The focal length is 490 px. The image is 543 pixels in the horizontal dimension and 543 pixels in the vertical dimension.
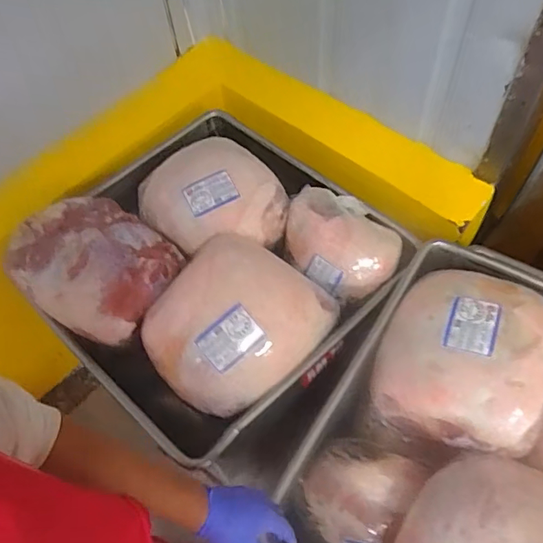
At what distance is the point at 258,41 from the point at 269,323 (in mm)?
1148

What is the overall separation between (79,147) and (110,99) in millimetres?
127

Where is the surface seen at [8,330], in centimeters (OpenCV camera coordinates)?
(-56.7, 12.7, 105.9)

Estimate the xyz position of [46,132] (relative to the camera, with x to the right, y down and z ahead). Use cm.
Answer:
(-48.7, -30.0, 108.8)

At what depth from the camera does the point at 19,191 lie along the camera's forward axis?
1.112 m

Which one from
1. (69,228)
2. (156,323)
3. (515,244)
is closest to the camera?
(156,323)

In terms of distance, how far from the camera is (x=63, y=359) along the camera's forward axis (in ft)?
3.548

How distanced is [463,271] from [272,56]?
112.5 cm

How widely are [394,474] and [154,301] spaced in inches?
20.41

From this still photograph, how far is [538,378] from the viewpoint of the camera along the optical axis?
2.394ft

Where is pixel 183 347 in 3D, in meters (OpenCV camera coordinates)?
(-0.152, 0.132, 0.845)

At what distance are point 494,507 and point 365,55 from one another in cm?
135.3

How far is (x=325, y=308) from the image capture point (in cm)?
90.8

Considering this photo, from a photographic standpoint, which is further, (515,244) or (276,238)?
(515,244)

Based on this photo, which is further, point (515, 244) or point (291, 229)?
point (515, 244)

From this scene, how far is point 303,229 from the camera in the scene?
101.4 cm

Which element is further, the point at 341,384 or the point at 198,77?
the point at 198,77

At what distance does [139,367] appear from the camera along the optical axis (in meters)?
1.048

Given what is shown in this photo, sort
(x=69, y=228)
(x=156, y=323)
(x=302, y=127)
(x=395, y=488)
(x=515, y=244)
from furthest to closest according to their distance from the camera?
1. (x=515, y=244)
2. (x=302, y=127)
3. (x=69, y=228)
4. (x=156, y=323)
5. (x=395, y=488)

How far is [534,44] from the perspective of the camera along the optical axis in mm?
803

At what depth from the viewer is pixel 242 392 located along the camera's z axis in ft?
2.794

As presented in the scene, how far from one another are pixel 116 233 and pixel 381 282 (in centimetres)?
53.4

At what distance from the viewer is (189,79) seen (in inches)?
50.48
